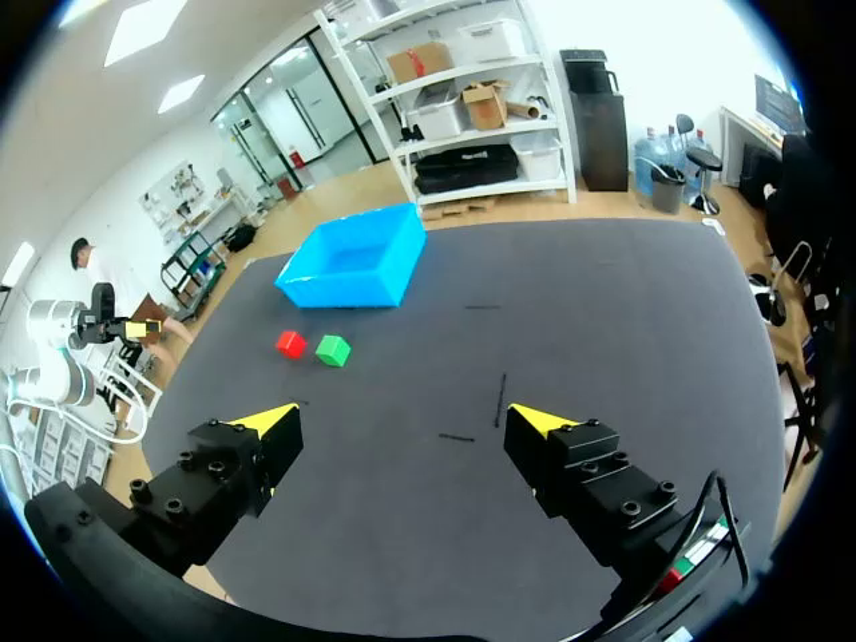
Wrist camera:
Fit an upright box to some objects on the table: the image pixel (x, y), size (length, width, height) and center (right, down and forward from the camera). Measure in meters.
green cube: [332, 351]; [0.035, 0.034, 0.027]; [-0.123, 0.044, 0.365] m

